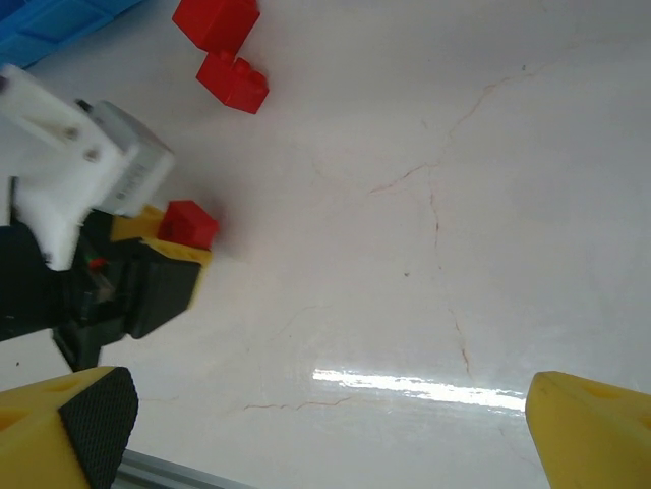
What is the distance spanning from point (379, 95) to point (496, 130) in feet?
0.225

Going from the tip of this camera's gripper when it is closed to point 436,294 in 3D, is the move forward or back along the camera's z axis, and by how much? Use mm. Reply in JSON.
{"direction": "forward", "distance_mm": 135}

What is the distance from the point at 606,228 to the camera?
188 mm

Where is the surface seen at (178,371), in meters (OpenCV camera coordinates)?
(-0.122, 0.106, 0.334)

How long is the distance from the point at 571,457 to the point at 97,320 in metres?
0.207

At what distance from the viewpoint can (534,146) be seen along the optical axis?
199mm

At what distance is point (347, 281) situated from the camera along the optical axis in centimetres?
25.4

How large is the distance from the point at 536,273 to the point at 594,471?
0.149 meters

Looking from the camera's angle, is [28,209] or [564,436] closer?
[564,436]

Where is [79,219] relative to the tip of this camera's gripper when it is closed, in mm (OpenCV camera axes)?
(-114, -45, 90)

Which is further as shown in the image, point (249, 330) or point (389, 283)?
point (249, 330)

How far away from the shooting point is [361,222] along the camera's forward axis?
24.5 cm

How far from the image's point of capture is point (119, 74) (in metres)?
0.329

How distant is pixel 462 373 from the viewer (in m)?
0.227

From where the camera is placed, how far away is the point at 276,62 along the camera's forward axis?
0.261 meters

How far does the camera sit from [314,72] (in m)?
0.249

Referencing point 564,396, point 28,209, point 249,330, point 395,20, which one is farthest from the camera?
point 249,330

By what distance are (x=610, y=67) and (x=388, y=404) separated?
0.214 metres

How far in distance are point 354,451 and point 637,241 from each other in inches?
8.02

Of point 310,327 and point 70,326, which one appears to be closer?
point 70,326

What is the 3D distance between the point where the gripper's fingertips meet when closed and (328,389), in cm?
18.6

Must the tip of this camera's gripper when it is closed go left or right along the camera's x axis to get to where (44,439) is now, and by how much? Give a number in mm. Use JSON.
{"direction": "left", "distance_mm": 48}

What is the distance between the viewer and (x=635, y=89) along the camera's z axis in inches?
7.02

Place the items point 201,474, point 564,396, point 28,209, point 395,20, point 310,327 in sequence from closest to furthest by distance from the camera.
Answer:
1. point 564,396
2. point 28,209
3. point 395,20
4. point 310,327
5. point 201,474

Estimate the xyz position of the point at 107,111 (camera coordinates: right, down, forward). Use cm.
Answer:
(-9.8, -6.0, 18.0)

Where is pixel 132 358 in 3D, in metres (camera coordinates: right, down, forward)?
(-0.172, 0.102, 0.359)

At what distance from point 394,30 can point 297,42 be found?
0.208 ft
